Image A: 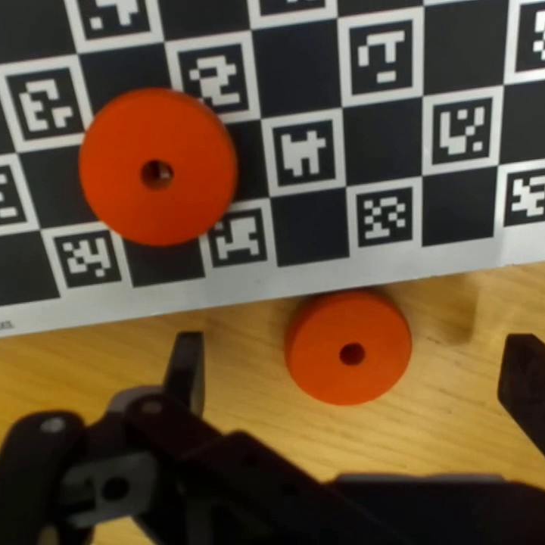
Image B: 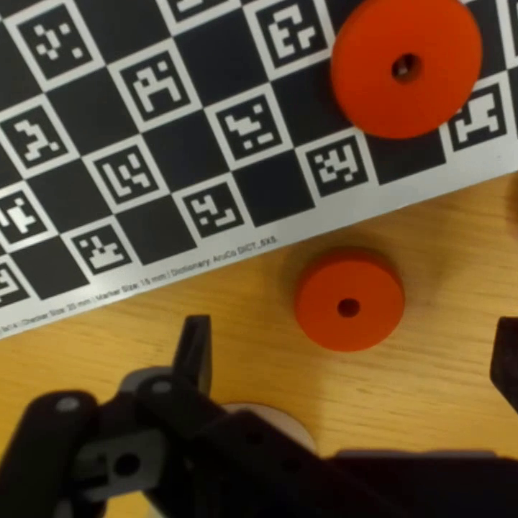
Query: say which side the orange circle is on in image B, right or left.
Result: right
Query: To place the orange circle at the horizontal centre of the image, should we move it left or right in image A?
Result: right
